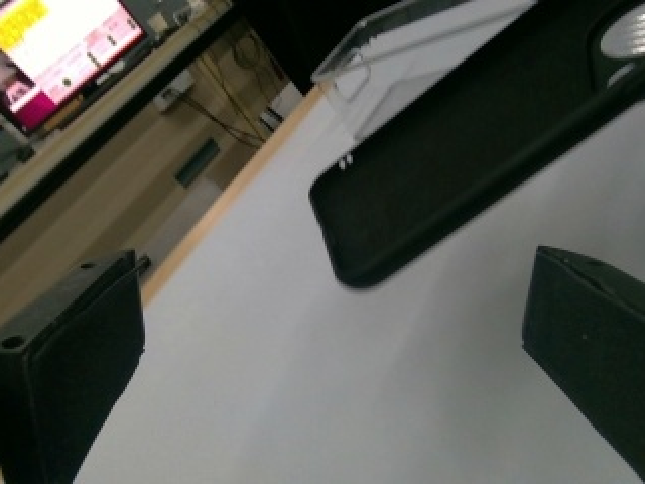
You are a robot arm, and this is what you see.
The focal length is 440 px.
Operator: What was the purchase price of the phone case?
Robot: The purchase price of the phone case cannot be determined from the photo.
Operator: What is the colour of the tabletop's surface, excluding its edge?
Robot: White or light grey
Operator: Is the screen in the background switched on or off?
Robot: Switched on
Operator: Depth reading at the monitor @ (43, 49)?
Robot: 149.4cm
